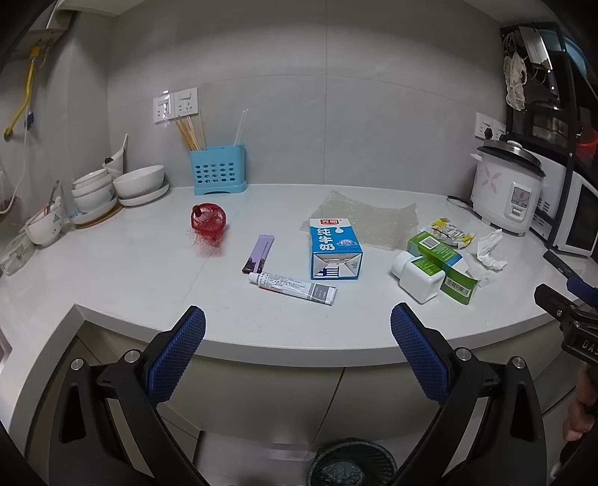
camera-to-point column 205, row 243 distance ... 38.4 centimetres.
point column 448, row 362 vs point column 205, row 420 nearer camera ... Point column 448, row 362.
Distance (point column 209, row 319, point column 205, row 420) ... 54.1 centimetres.
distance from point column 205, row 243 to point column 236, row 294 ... 15.0 centimetres.
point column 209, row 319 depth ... 24.1 centimetres.
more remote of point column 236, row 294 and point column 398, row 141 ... Point column 398, row 141.
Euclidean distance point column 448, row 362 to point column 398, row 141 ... 68.7 centimetres.
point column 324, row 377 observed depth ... 27.7 centimetres.
